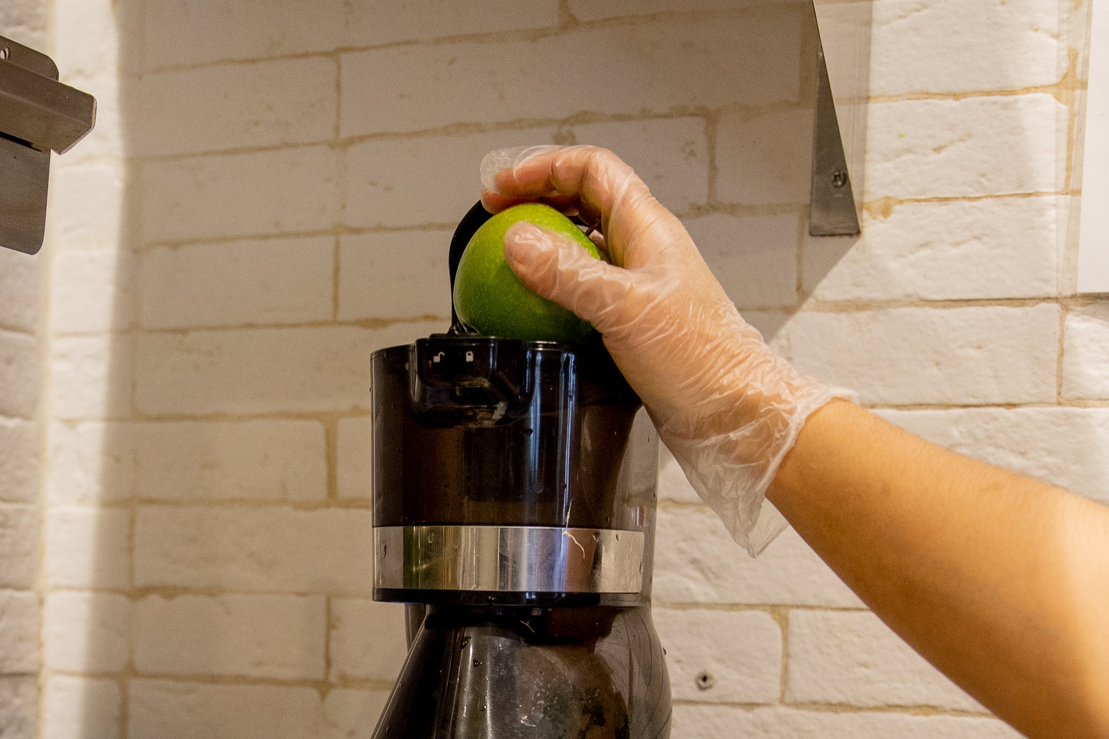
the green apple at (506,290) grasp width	3 inches
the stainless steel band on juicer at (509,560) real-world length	5 inches
